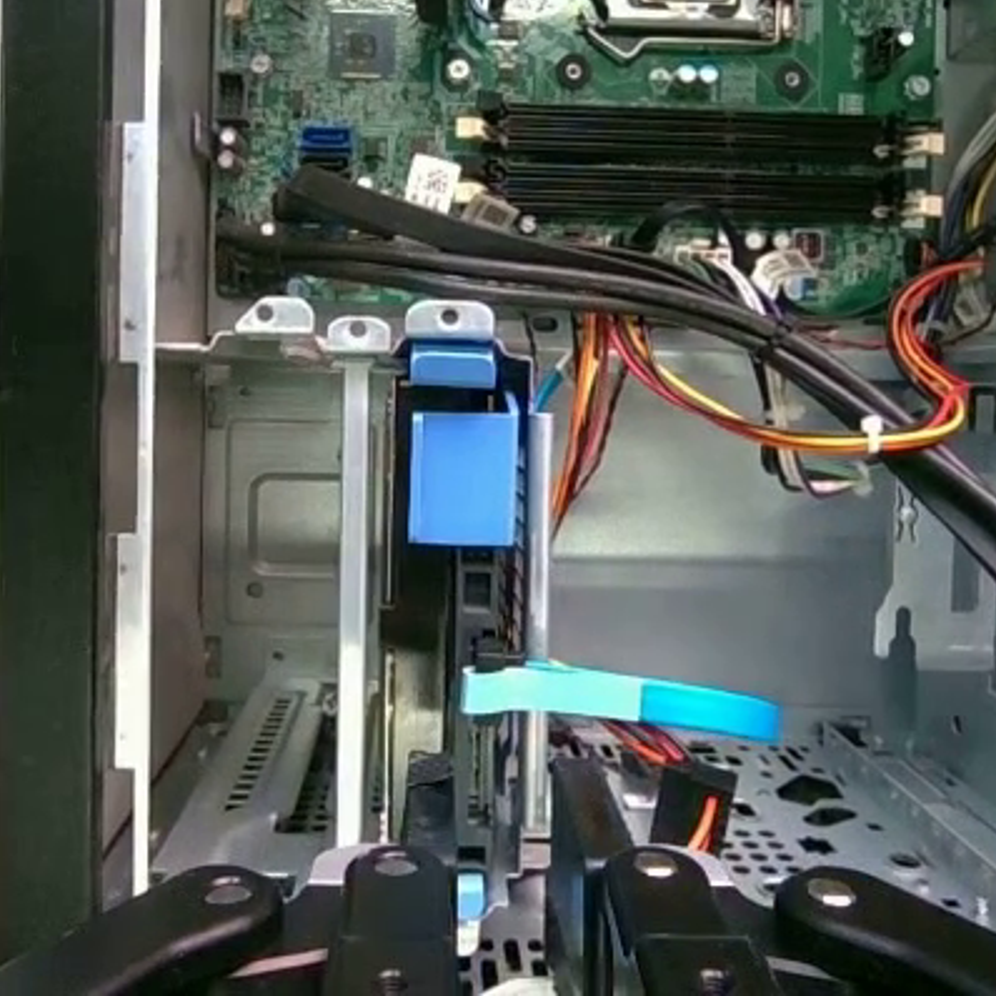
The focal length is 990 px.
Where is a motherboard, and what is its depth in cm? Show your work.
Pixel: (529, 13)
Endpoints: (218, 38), (936, 55)
Size in the image = √((936 − 218)² + (55 − 38)²) = 718 px
Physical size ≈ 24.8 cm
Depth = focal length × physical size ÷ size in the image = 990 × 24.8 ÷ 718 = 34.2 cm
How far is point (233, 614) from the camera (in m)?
0.35
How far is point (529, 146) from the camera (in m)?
0.33
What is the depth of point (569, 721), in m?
0.35
